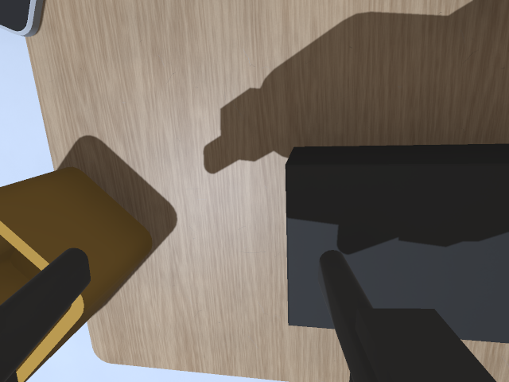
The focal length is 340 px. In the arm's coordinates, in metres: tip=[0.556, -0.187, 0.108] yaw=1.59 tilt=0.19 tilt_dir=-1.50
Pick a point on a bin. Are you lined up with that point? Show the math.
Bin: at (56, 228)
Going straight down, the gripper lands at: (246, 203)
Offset right in the picture ≈ -0.091 m
Offset up in the picture ≈ -0.003 m
Picture right, in the arm's axes = (cos(yaw), sin(yaw)) = (cos(1.59), sin(1.59)) = (-0.019, 1.000)
Picture up, in the arm's axes = (-sin(yaw), cos(yaw)) = (-1.000, -0.019)
Move = offset right * picture right + offset up * picture up = -0.091 * (-0.019, 1.000) + (-0.003) * (-1.000, -0.019) = (0.005, -0.091) m
New position = tip + move = (0.556, -0.187) + (0.005, -0.091) = (0.561, -0.278) m
Distance to move = sqrt(0.005^2 + (-0.091)^2) = 0.091 m
Lined up (within 0.02 m)? 0.091 >= 0.02, so no
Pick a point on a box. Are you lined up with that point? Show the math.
Box: at (404, 231)
Going straight down, the gripper lands at: (246, 203)
Offset right in the picture ≈ 0.079 m
Offset up in the picture ≈ 0.010 m, ignoring height (the point only appears below the landing spot because of the viewpoint)
Picture right, in the arm's axes = (cos(yaw), sin(yaw)) = (cos(1.59), sin(1.59)) = (-0.019, 1.000)
Picture up, in the arm's axes = (-sin(yaw), cos(yaw)) = (-1.000, -0.019)
Move = offset right * picture right + offset up * picture up = 0.079 * (-0.019, 1.000) + 0.010 * (-1.000, -0.019) = (-0.012, 0.079) m
New position = tip + move = (0.556, -0.187) + (-0.012, 0.079) = (0.544, -0.108) m
Distance to move = sqrt((-0.012)^2 + 0.079^2) = 0.080 m
Lined up (within 0.02 m)? 0.080 >= 0.02, so no
